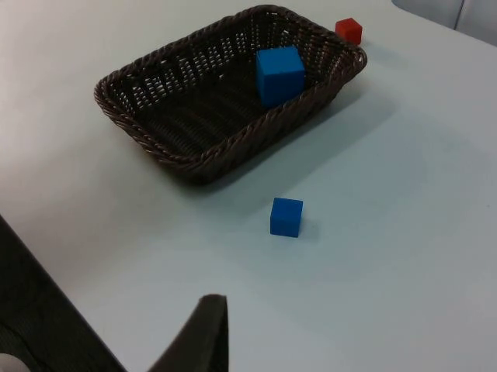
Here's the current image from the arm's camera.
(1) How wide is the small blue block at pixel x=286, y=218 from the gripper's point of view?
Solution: Approximately 3.0 centimetres.
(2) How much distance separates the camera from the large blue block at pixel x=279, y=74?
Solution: Approximately 55.2 centimetres.
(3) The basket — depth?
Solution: Approximately 48.0 centimetres.
